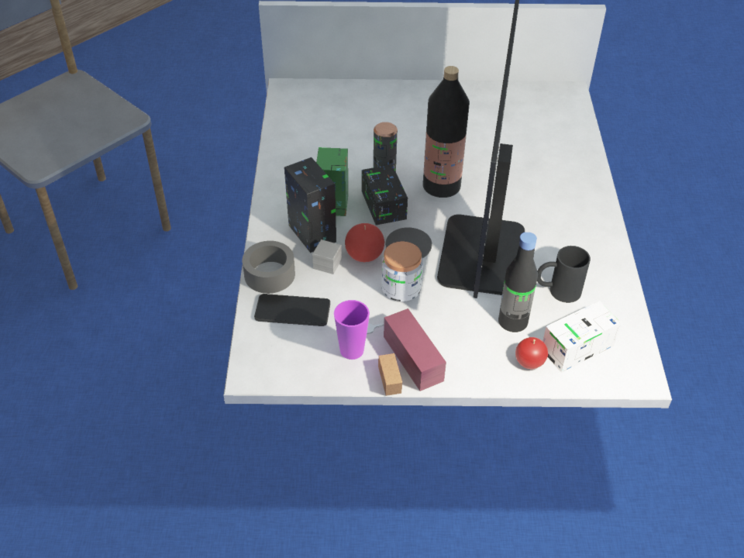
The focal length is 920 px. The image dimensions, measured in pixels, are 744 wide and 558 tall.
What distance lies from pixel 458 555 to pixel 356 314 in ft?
3.010

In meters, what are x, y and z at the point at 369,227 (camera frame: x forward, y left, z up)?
(1.900, 0.006, 0.107)

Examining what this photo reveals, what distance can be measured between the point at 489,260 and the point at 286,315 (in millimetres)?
443

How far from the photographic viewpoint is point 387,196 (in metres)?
1.982

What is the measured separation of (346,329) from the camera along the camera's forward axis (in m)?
1.680

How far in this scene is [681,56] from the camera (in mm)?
3926

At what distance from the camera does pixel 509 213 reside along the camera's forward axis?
6.709 ft

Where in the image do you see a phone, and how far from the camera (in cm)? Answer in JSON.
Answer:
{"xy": [292, 310], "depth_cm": 183.0}

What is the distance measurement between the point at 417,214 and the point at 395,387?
498 millimetres

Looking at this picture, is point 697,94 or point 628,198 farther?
point 697,94

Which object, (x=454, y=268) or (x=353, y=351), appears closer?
(x=353, y=351)

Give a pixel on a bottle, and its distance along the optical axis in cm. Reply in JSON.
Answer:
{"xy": [519, 287], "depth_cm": 171.2}

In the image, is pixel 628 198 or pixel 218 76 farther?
pixel 218 76

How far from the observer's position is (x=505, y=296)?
1754 mm

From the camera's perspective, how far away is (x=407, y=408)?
265.3cm

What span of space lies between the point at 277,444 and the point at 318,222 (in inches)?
35.26

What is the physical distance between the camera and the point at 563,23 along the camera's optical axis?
7.463 feet

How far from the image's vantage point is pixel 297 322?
1810 millimetres

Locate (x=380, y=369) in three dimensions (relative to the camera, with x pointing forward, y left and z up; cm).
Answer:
(172.3, -1.5, -17.0)
